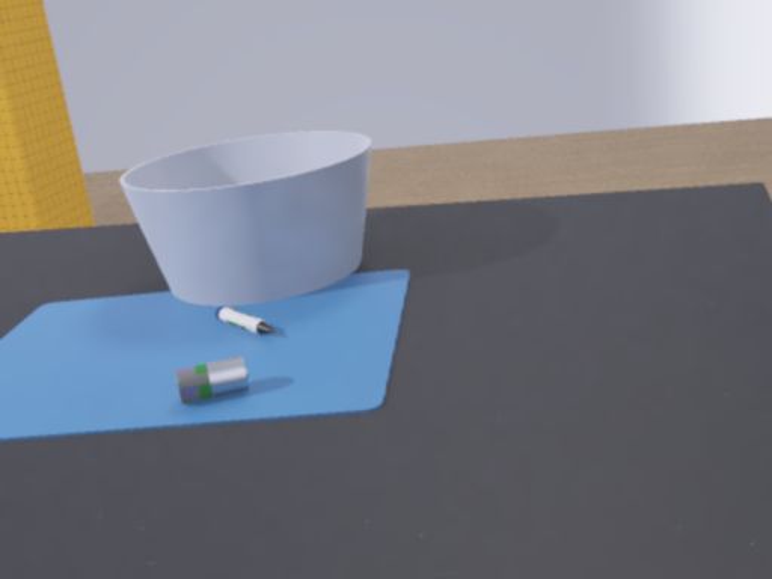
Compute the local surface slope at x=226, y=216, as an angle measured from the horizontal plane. 78 deg.
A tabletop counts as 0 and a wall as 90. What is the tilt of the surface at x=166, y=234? 77 deg.
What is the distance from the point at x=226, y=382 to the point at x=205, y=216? 21.3 cm.
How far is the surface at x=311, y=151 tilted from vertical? 12 deg.
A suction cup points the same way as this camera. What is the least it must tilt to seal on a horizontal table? 71 deg.
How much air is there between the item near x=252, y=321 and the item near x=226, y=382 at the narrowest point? 8.5 cm.
